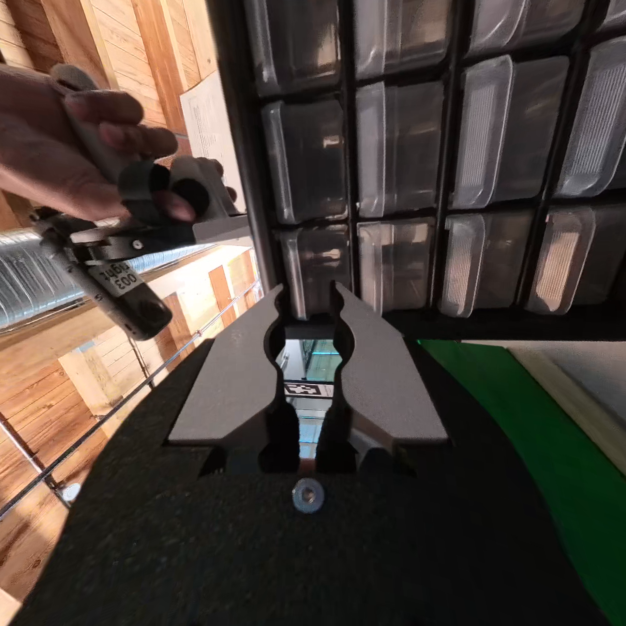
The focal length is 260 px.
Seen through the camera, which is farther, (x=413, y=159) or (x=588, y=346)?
(x=588, y=346)

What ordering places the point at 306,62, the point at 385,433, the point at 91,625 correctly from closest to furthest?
the point at 91,625 → the point at 385,433 → the point at 306,62

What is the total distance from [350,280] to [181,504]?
13.3 cm

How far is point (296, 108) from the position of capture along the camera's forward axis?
12.8 centimetres

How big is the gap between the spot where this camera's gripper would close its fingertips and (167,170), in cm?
13.3

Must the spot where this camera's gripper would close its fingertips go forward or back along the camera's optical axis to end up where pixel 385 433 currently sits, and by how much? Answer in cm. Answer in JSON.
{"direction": "back", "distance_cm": 8.8}

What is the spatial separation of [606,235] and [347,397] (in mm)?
159

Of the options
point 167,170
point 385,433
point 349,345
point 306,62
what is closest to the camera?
point 385,433

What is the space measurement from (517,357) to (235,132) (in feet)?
1.028

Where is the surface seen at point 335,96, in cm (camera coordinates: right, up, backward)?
(1.1, 10.3, -12.5)

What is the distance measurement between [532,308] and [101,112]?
0.950 feet

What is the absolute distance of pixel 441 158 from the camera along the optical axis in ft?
0.416

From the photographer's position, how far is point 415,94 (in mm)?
119

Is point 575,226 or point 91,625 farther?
point 575,226

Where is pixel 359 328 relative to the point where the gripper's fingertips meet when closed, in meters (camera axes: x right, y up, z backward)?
(0.018, -0.020, 0.052)

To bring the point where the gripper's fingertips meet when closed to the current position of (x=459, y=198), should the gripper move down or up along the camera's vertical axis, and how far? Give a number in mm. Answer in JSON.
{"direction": "up", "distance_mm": 42}

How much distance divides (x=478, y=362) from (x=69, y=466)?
3.430 meters

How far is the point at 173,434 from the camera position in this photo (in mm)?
64

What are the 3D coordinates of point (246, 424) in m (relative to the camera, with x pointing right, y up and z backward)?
(-0.017, -0.028, -0.066)

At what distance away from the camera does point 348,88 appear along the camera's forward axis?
0.121 m

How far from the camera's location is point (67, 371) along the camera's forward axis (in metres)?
2.337

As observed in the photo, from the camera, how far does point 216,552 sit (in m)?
0.043

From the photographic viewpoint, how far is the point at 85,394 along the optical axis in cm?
244.6

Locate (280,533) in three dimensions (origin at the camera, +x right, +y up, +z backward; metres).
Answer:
(-0.006, -0.038, -0.045)

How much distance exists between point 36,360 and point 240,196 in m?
2.093

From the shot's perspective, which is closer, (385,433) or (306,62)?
(385,433)

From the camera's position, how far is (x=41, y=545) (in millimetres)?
2150
